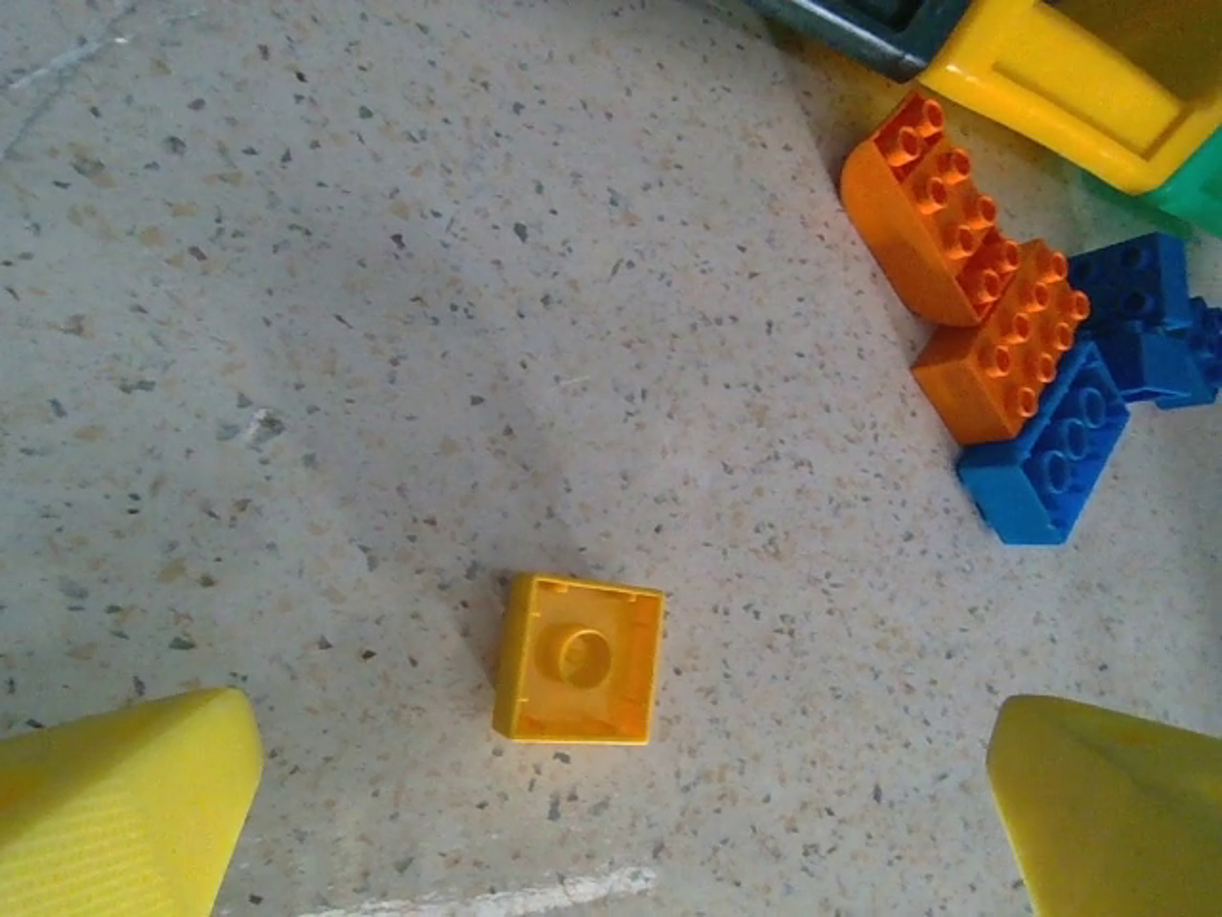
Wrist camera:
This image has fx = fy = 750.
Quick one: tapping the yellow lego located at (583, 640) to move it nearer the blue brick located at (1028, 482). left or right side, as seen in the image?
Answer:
left
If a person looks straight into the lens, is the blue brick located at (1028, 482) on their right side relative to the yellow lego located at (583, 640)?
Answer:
no
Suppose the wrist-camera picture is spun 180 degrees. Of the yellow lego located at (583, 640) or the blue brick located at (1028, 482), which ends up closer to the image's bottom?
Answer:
the blue brick
